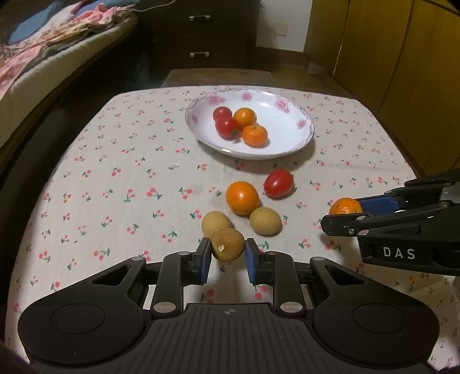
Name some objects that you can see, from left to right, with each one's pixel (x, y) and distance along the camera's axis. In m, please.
dark drawer cabinet: [183, 33]; 0.800 m
red tomato: [221, 112]; 0.303 m
red tomato: [228, 128]; 0.281 m
red tomato: [280, 182]; 0.232 m
white wall outlet: [281, 29]; 1.114 m
white floral bowl: [290, 128]; 0.318 m

